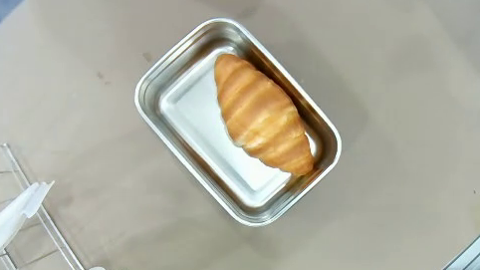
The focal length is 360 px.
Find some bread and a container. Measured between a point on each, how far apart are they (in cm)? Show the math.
Bread: at (263, 121), depth ≈ 33.5 cm
Container: at (176, 94), depth ≈ 37.7 cm
Gap in the image plane ≈ 9.8 cm
Depth gap = 37.7 − 33.5 = 4.2 cm
Total distance = √(gap in the image plane² + depth gap²) = √(9.8² + 4.2²) = 10.7 cm
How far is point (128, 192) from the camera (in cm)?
38.8
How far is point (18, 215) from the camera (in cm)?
26.5
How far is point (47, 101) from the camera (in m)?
0.379
